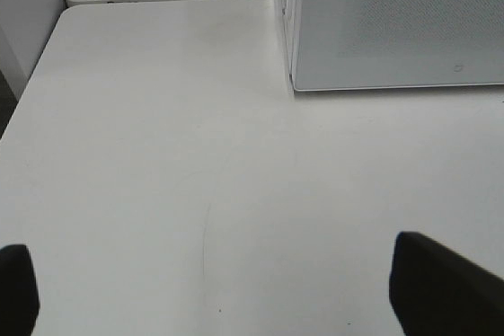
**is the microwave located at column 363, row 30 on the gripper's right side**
Yes.

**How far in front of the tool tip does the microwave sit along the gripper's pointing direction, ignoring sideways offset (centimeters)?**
Roughly 37.8 cm ahead of the tips.

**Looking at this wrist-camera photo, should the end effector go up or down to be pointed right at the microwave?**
Shift up.

